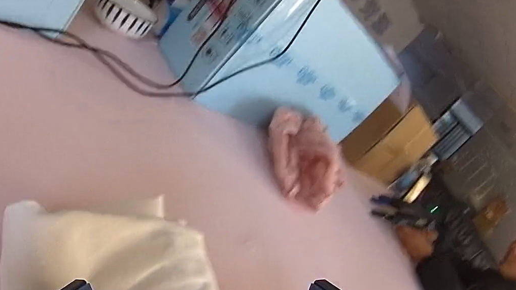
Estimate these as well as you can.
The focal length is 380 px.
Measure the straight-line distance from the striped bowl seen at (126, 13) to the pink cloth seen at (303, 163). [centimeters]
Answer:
36.8 cm
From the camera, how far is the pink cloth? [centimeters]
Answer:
58.7 cm
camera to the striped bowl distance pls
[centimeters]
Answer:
53.9 cm
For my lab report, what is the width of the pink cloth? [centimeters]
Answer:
11.6 cm
